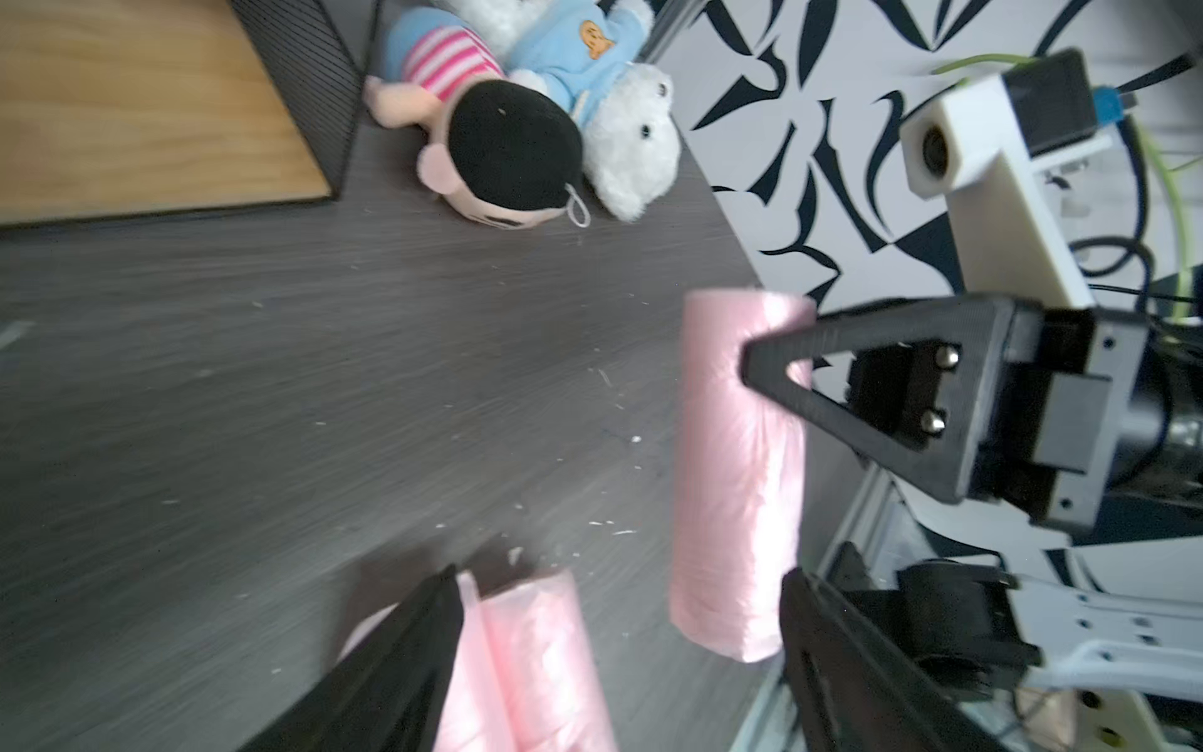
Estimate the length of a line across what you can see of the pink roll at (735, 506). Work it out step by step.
True size ≈ 13.8 cm
Opposite edges: (726, 655), (750, 289)
Size in the image = √((750 − 726)² + (655 − 289)²) = 367 px
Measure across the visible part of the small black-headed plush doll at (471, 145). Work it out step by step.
True size ≈ 9.4 cm
Opposite edges: (433, 189), (524, 86)
Size in the image = √((524 − 433)² + (189 − 86)²) = 137 px
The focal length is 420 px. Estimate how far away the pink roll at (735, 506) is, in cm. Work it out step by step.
Distance from the camera = focal length × true size ÷ size in the image = 420 × 13.8 ÷ 367 = 15.8 cm
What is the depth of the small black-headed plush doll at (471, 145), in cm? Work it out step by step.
Distance from the camera = focal length × true size ÷ size in the image = 420 × 9.4 ÷ 137 = 28.8 cm
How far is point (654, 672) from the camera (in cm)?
28.7
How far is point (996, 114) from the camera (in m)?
0.146
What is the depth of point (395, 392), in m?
0.255
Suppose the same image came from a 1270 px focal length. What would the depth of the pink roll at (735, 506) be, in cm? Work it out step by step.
Distance from the camera = focal length × true size ÷ size in the image = 1270 × 13.8 ÷ 367 = 47.8 cm
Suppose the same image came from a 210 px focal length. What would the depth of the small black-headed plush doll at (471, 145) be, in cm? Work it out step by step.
Distance from the camera = focal length × true size ÷ size in the image = 210 × 9.4 ÷ 137 = 14.4 cm
